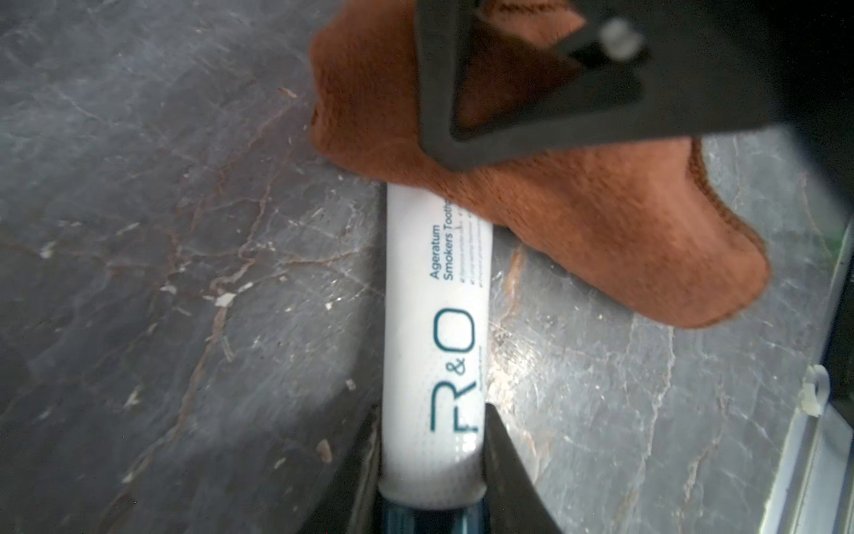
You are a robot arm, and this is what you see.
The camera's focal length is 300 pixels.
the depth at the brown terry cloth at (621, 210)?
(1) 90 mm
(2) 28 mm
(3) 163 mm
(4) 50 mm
1
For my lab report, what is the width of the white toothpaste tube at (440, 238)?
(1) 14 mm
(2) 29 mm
2
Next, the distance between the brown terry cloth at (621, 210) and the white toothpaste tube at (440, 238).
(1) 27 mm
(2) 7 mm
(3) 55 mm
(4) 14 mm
3
